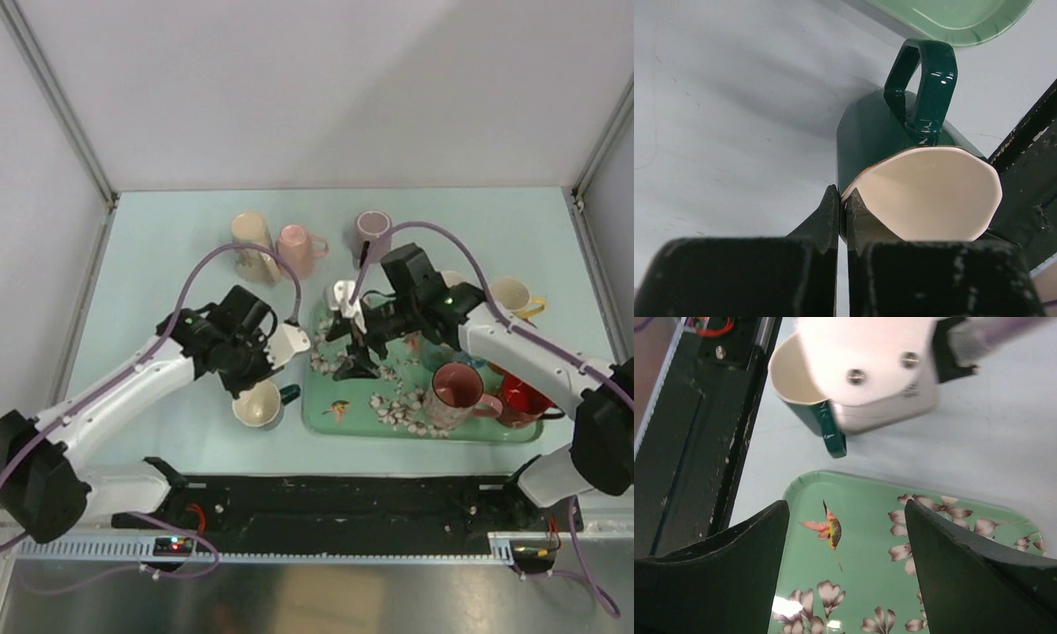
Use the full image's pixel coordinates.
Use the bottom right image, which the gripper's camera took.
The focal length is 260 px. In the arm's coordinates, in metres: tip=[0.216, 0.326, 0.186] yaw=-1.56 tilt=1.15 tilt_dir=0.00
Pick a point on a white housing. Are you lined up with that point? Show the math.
White housing: pixel (872, 376)
Spot straight below the gripper: (844, 527)
Gap right in the picture ≈ 0.008 m
Gap up in the picture ≈ 0.035 m
Picture right, in the arm's axes = (cos(yaw), sin(yaw)) = (cos(-1.56), sin(-1.56)) = (0.011, -1.000)
Picture up, in the arm's axes = (-sin(yaw), cos(yaw)) = (1.000, 0.011)
Move = gap right * picture right + gap up * picture up = 0.008 * (0.011, -1.000) + 0.035 * (1.000, 0.011) = (0.035, -0.008) m
New position = tip + move = (0.216, 0.326) + (0.035, -0.008) = (0.251, 0.318) m
Distance to move = sqrt(0.035^2 + (-0.008)^2) = 0.036 m
Lined up (within 0.02 m)? 0.036 >= 0.02, so no
